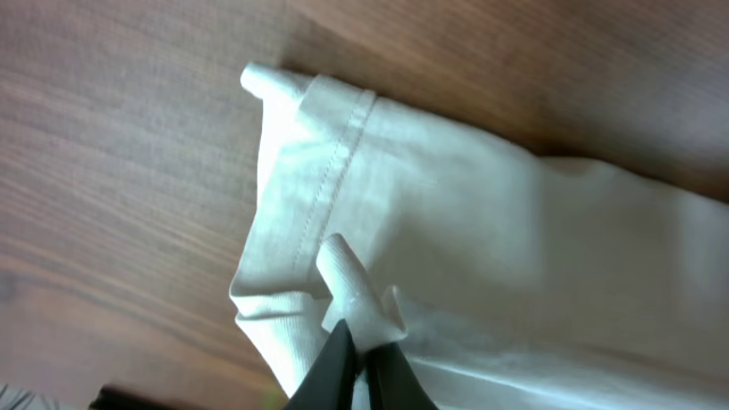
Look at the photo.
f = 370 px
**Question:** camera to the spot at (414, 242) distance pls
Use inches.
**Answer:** 6 in

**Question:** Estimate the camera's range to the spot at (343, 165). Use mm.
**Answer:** 153 mm

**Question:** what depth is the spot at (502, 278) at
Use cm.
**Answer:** 16 cm

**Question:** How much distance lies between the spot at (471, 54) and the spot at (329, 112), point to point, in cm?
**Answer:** 6 cm

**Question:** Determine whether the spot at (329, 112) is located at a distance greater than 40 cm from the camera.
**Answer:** no

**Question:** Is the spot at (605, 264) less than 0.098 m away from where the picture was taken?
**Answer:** no

